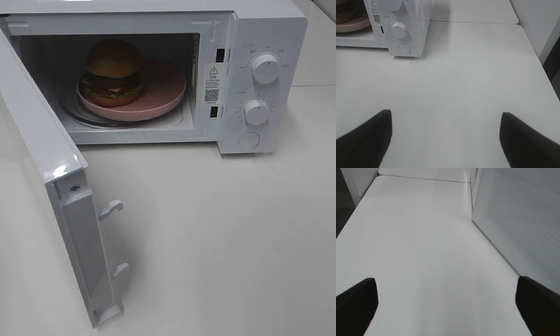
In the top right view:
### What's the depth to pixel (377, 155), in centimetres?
about 9.6 cm

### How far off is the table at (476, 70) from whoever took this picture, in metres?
about 0.507 m

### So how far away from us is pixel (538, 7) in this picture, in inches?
about 22.2 in

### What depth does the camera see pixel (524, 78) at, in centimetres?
about 48.8 cm

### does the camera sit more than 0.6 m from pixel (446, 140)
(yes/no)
no

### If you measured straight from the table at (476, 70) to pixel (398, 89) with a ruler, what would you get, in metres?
about 0.224 m

